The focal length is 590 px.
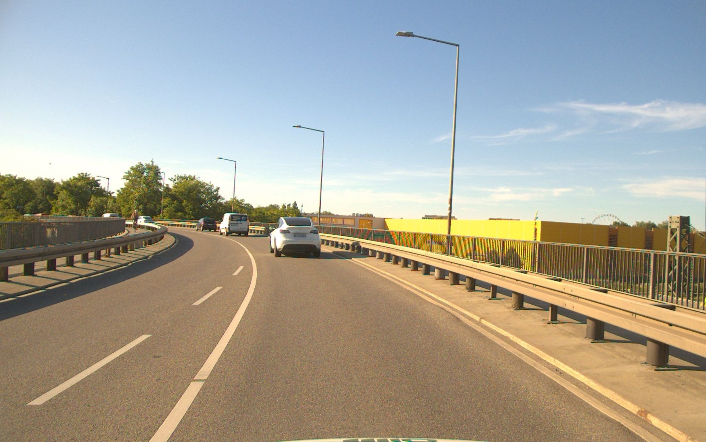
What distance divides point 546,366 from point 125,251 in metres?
20.6

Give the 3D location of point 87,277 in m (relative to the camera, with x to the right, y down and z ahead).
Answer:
(-6.94, 1.46, 15.19)

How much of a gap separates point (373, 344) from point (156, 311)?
4214 millimetres

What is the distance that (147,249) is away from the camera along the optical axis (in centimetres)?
2644

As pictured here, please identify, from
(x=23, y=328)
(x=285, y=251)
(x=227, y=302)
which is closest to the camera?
(x=23, y=328)

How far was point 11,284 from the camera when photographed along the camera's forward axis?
12595 mm

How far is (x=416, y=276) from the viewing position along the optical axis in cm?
1574

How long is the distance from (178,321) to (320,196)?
40.6 meters

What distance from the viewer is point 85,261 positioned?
18177mm

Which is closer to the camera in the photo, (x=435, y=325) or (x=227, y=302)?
(x=435, y=325)

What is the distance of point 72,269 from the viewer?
1609 centimetres

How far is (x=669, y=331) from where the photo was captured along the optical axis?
535cm

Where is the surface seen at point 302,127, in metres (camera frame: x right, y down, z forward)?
(-4.64, -7.03, 48.77)

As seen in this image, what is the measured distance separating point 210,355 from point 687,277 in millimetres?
7930

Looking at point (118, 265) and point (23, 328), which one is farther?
point (118, 265)

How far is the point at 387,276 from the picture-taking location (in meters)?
16.5

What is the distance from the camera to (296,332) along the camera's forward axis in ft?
26.3

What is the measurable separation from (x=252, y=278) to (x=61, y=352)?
8.82m

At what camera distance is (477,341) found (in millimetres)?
7478

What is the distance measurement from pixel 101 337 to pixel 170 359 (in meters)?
1.83

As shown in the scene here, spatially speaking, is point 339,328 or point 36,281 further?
point 36,281

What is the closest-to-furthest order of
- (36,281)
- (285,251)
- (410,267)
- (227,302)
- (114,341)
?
(114,341) → (227,302) → (36,281) → (410,267) → (285,251)

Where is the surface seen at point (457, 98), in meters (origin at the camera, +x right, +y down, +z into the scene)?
(4.05, -4.65, 24.34)
